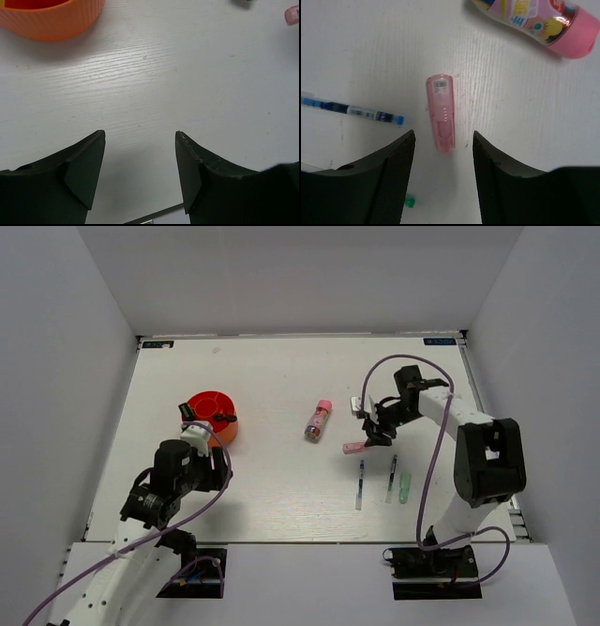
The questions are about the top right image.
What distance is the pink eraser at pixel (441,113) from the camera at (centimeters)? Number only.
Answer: 19.4
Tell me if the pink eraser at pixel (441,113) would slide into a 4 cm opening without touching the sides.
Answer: Yes
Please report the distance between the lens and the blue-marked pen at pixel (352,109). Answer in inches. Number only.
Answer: 7.5
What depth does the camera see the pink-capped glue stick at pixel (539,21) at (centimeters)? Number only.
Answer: 16.8
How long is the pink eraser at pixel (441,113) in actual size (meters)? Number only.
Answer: 0.084
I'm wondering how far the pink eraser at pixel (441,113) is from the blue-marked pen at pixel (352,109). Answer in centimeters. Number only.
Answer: 9.3
